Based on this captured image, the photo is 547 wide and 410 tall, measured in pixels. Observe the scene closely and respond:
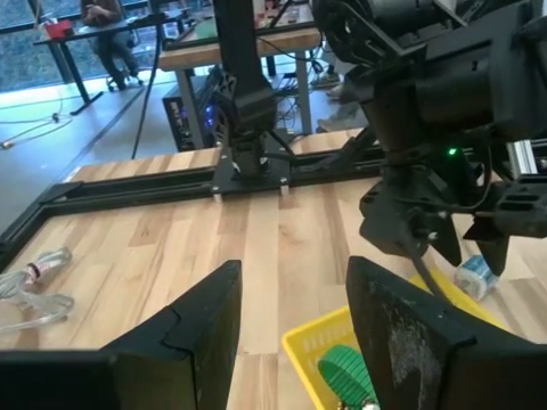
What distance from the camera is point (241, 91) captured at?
49.7cm

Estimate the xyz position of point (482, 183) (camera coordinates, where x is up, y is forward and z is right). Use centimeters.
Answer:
(1.8, 31.4, 17.7)

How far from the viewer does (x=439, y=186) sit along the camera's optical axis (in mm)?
297

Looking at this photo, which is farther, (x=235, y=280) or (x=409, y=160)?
(x=409, y=160)

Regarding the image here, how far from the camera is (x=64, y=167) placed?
294.8cm

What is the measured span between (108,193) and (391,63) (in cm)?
55.1

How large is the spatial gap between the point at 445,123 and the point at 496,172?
0.346m

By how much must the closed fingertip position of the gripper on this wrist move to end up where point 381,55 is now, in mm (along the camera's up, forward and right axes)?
(126, 152, 68)

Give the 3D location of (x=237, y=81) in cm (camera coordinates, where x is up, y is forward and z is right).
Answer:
(16.4, 48.9, -4.8)

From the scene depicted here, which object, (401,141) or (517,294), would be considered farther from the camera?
(517,294)

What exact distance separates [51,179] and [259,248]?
9.534 ft

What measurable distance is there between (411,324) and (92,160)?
10.815 feet

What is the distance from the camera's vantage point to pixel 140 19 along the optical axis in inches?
141.29

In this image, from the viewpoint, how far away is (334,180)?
586 millimetres

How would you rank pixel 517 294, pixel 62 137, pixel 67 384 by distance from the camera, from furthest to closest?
pixel 62 137 > pixel 517 294 > pixel 67 384

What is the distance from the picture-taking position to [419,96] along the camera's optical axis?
260 millimetres

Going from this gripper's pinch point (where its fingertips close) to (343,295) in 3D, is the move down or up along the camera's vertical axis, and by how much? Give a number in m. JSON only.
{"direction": "down", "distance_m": 0.077}

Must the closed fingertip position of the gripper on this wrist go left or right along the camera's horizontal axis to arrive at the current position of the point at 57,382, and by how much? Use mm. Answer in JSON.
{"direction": "left", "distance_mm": 28}

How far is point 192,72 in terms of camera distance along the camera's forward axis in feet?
6.176

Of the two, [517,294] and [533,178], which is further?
[517,294]

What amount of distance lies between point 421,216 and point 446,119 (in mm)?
76

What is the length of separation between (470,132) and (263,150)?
0.364 meters

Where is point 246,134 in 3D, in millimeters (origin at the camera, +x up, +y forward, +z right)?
(104, 550, -40)

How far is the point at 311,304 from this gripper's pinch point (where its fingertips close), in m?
0.298

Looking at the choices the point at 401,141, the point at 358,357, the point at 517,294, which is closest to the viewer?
the point at 358,357

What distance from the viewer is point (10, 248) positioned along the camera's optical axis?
1.775 feet

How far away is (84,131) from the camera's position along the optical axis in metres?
3.613
